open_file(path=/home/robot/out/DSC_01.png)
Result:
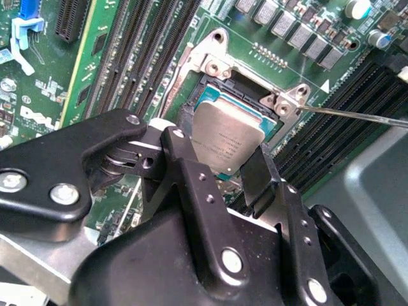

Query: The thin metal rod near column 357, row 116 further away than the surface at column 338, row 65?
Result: No.
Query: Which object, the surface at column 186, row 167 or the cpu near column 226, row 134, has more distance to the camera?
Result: cpu near column 226, row 134
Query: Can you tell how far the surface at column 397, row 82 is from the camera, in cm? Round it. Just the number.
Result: 13
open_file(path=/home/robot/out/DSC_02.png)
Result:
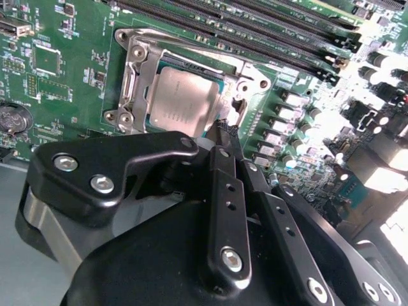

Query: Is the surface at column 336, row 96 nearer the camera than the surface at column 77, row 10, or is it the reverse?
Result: surface at column 77, row 10
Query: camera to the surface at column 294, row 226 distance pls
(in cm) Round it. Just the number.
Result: 9
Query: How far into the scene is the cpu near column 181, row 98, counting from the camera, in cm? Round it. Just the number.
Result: 17
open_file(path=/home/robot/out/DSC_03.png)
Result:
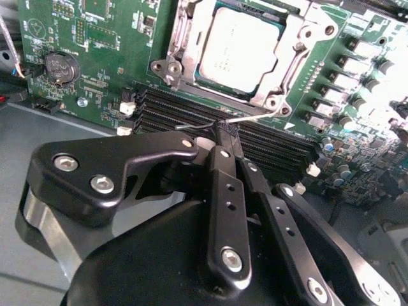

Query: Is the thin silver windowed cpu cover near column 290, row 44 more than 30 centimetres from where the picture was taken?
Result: No.
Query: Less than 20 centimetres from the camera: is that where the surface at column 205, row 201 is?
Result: Yes.
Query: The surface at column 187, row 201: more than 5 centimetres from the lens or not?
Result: Yes.
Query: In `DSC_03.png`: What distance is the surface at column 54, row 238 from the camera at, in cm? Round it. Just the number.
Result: 7
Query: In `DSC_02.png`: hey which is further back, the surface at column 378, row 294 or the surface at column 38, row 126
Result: surface at column 38, row 126
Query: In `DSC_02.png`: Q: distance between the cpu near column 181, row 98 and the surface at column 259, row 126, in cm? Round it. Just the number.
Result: 6
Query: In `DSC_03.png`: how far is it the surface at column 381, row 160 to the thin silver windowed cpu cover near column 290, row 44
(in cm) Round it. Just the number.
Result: 12
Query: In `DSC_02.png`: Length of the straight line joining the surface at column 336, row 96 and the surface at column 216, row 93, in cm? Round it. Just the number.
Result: 8
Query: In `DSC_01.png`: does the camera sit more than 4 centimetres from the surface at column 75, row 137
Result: Yes.
